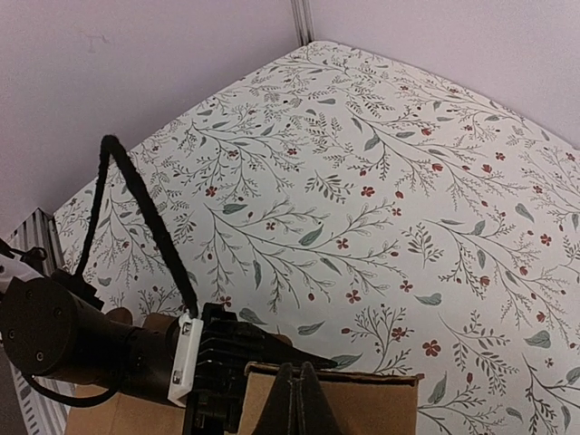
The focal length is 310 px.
1. Estimate depth: the spot at x=278, y=300. No need to be exact. Tell me briefly.
It's about 31 cm away.
2. What's the distance from my viewpoint to the spot at x=546, y=147? No need to be exact. Tell me briefly.
I'd estimate 36 cm.
3. what is distance of the spot at x=256, y=92 to the camera
No need to be exact. Tell me briefly.
Looks like 55 cm.
